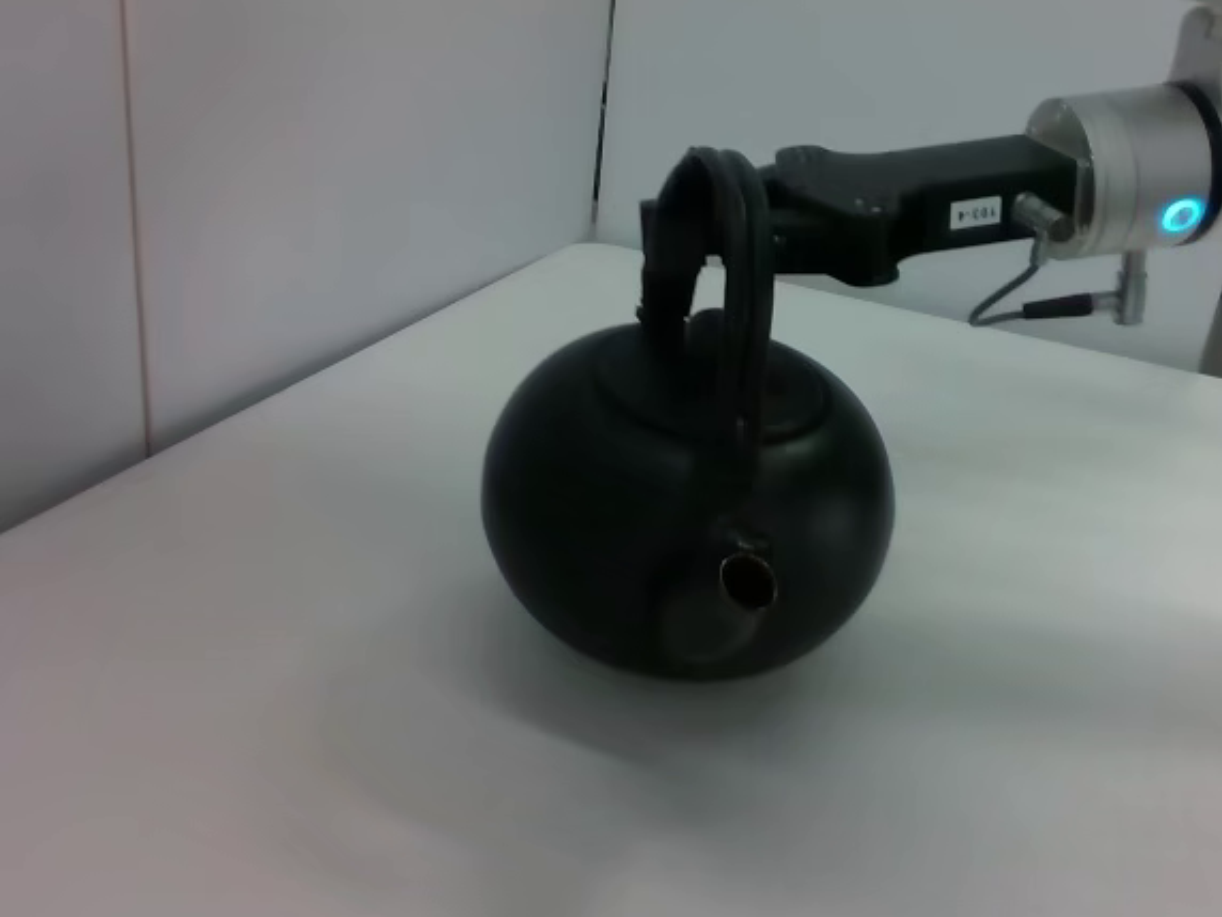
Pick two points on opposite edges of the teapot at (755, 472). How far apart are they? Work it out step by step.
True size ≈ 12.1 cm
Opposite edges: (574, 342), (883, 564)
Size in the image = √((883 - 574)² + (564 - 342)²) = 380 px
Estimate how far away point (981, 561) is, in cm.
53.8
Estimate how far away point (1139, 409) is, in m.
0.71
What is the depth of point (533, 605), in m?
0.41
